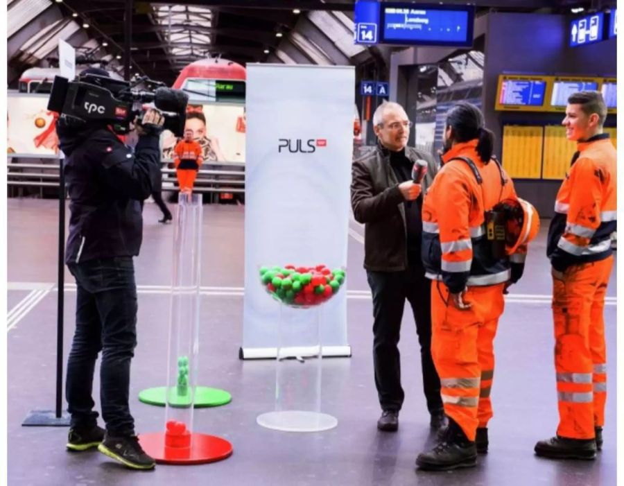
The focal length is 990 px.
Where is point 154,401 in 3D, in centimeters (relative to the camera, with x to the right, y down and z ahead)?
(-83, 83, 520)

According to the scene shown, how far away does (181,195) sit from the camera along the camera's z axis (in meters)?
4.36

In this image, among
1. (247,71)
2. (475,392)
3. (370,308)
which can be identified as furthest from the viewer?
(370,308)

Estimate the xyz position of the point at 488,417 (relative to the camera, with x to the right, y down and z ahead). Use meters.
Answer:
(0.80, 0.79, 4.50)

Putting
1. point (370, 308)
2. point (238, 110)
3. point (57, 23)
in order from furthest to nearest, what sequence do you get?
point (57, 23), point (238, 110), point (370, 308)

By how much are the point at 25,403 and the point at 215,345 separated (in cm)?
185

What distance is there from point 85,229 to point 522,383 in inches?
116

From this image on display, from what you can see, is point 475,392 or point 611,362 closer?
point 475,392

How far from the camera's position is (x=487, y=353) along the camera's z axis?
14.3 ft

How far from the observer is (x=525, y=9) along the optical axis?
19.8 metres

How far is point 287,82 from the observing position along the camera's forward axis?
20.4ft

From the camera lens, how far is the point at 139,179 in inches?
156

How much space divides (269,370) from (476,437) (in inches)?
73.9

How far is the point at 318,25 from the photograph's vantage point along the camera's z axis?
97.5ft

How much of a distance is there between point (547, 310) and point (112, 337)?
5194 millimetres

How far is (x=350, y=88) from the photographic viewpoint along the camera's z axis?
624cm

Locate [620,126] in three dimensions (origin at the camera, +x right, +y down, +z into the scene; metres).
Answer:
(1.16, -0.44, 3.74)

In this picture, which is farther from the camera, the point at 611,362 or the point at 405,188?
the point at 611,362

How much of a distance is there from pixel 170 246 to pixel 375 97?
1838 cm

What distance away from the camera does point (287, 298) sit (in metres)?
5.07

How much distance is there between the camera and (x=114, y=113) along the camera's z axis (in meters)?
4.04

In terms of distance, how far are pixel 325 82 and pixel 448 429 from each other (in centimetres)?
275

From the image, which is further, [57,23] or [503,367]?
[57,23]
